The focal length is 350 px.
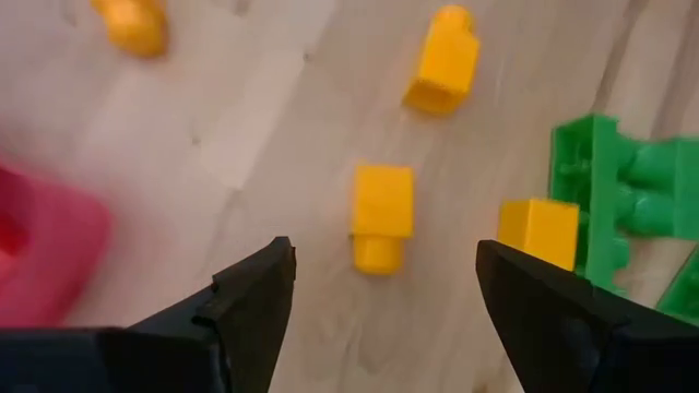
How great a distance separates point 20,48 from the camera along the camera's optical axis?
0.667 feet

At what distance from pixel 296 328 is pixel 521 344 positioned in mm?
152

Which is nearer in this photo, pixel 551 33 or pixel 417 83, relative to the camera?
pixel 417 83

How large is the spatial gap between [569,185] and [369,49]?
0.516 ft

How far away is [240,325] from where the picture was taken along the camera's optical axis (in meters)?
0.07

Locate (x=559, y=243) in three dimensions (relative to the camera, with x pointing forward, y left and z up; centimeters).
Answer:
(20.2, -11.9, -2.5)

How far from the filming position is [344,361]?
0.692 ft

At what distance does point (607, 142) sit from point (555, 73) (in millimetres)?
68

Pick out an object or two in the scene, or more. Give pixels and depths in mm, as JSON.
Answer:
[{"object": "yellow block", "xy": [381, 216], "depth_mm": 194}]

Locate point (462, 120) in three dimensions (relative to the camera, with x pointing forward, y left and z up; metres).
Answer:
(0.236, -0.074, 0.053)

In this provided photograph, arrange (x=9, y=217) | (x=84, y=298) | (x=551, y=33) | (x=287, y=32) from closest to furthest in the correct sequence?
(x=9, y=217) → (x=84, y=298) → (x=287, y=32) → (x=551, y=33)

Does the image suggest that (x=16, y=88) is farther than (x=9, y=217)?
Yes

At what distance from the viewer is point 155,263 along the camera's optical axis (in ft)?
0.66

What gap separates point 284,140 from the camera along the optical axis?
0.22 meters

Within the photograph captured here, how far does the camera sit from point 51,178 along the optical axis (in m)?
0.20

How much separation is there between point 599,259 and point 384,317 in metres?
0.13

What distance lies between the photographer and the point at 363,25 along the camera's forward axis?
9.20 inches

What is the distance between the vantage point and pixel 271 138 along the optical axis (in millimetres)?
218
